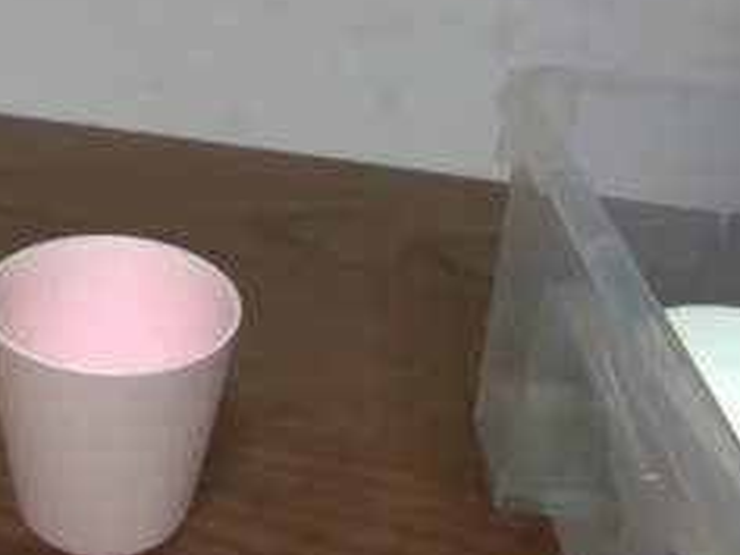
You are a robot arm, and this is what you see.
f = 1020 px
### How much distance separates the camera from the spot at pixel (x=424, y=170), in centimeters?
around 62.6 centimeters

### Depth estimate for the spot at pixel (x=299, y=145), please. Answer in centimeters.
around 61.9 centimeters

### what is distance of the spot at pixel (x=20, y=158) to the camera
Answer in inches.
around 22.1 inches

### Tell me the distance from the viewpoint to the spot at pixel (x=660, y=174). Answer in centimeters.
around 38.9 centimeters

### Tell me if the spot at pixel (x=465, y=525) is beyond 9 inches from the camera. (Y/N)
Y

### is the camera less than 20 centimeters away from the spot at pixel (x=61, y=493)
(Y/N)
N

